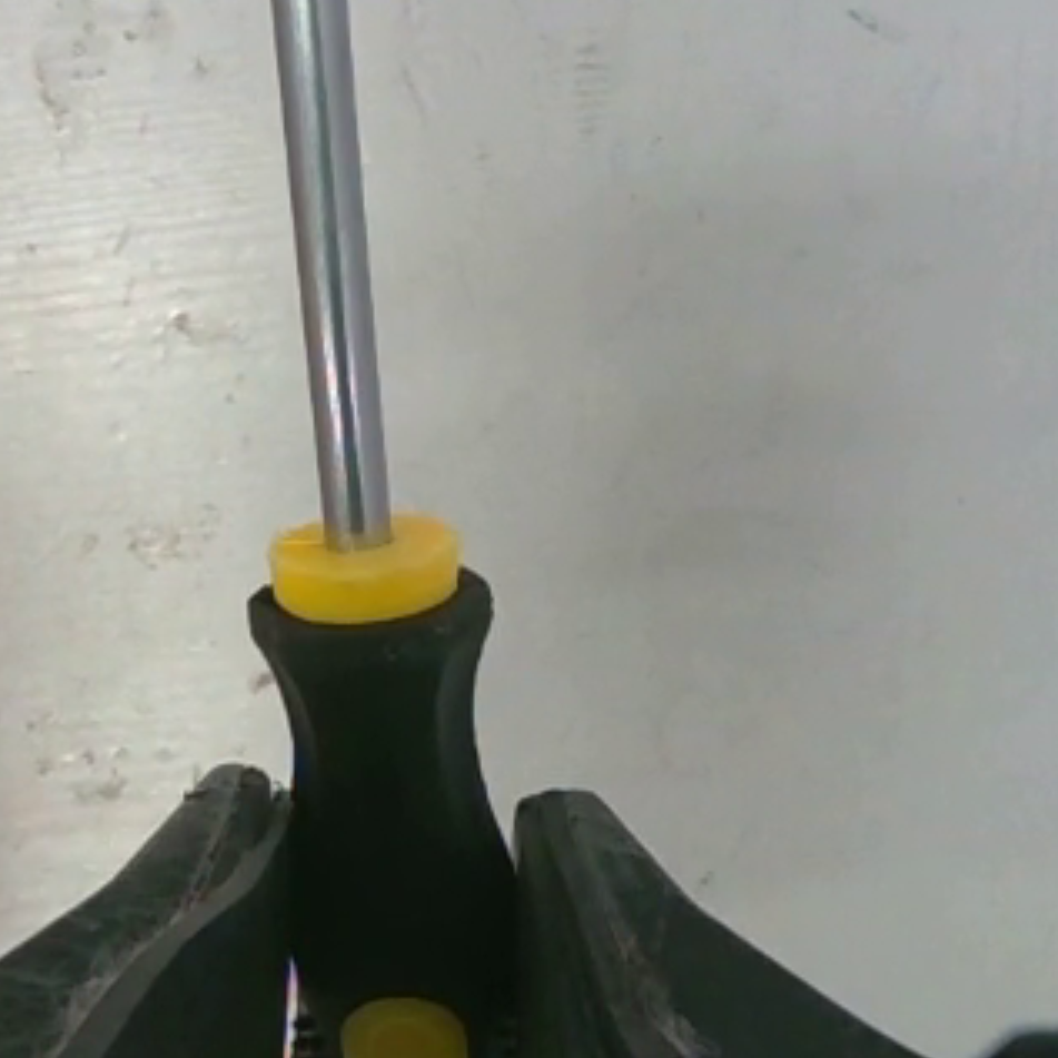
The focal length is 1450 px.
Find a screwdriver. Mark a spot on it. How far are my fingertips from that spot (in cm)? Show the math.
Where the fingertips would meet: at (403, 793), depth ≈ 14.9 cm
Screwdriver: at (368, 615), depth ≈ 12.5 cm
Ahead = object depth - fingertip depth = 12.5 - 14.9 = -2.4 cm
Right of the fingertips ≈ -0.2 cm
Down from the fingertips ≈ -1.8 cm
Total distance = √(ahead² + right² + down²) = √((-2.4)² + (-0.2)² + (-1.8)²) = 3.0 cm
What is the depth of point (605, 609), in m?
0.304
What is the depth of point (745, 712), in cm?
31.0
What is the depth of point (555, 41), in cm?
27.8
